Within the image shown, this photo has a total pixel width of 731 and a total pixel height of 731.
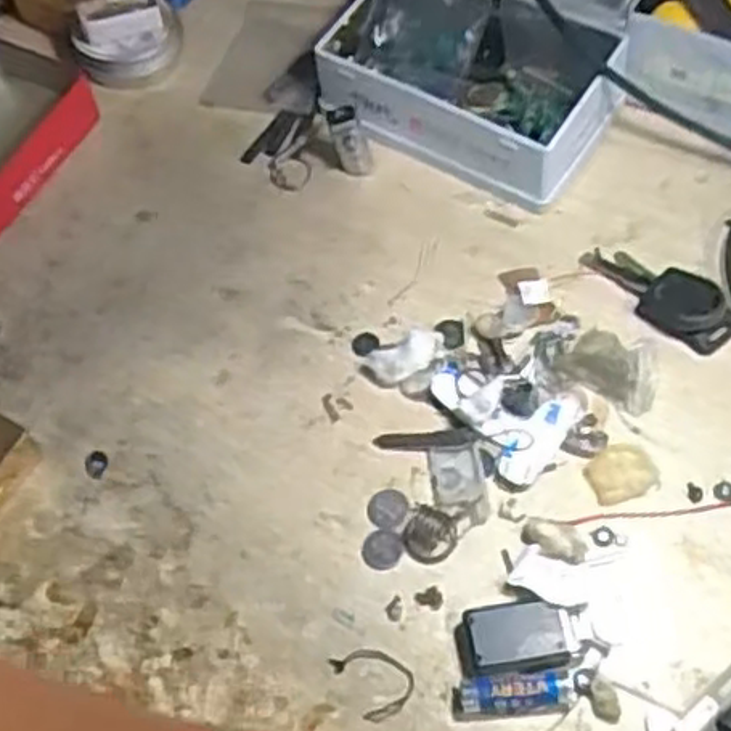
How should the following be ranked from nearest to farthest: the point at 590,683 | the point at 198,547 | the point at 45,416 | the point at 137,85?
1. the point at 590,683
2. the point at 198,547
3. the point at 45,416
4. the point at 137,85

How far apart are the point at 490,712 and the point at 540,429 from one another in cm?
14.3

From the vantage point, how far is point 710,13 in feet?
2.001

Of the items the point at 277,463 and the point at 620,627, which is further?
the point at 277,463

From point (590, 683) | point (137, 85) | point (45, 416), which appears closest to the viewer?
point (590, 683)

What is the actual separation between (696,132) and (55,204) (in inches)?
14.81

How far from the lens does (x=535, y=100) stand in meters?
0.600

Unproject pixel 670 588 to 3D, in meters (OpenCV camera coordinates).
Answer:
(0.140, 0.103, 0.473)

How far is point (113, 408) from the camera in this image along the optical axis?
553 mm

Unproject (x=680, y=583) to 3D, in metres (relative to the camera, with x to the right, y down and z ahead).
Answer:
(0.145, 0.101, 0.474)

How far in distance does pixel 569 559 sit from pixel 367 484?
10.6cm

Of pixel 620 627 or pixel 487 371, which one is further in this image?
pixel 487 371

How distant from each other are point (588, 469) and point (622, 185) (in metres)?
0.183

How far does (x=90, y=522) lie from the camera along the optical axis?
1.713 feet

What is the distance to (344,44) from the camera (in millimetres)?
635

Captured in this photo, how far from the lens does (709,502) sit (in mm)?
499

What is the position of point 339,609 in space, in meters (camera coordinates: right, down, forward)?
(-0.012, 0.115, 0.486)

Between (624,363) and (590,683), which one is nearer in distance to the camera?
(590,683)

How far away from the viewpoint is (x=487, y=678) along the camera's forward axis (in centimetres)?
45.2

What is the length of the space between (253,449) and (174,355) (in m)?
0.074

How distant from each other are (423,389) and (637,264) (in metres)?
0.135

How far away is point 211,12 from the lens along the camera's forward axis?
27.14 inches

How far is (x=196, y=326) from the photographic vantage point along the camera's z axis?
1.890 ft
